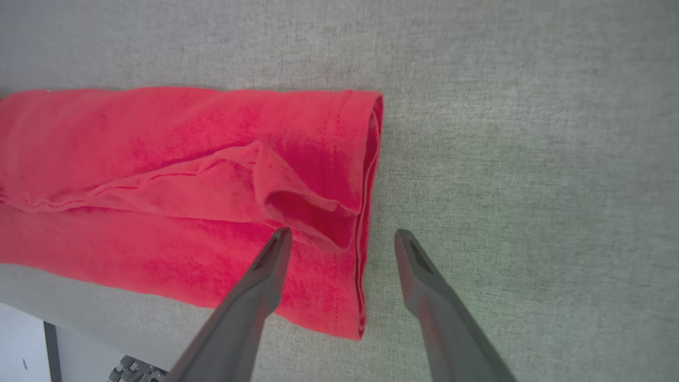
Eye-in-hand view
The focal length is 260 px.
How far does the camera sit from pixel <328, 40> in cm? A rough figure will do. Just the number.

13

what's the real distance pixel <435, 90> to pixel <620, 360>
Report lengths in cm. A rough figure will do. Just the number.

14

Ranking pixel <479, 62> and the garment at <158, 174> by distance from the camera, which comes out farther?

garment at <158, 174>

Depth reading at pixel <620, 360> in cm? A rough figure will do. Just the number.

10

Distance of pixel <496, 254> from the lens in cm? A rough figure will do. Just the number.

11

